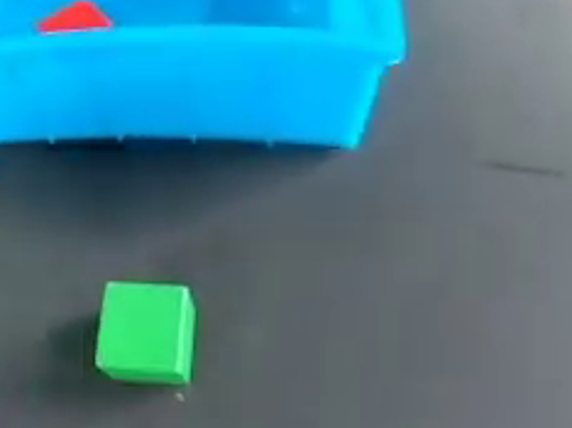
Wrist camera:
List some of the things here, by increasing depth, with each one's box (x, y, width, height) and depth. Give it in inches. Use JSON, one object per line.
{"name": "green cube", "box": [95, 281, 101, 105], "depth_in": 6.7}
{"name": "red block", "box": [37, 0, 75, 34], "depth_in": 8.4}

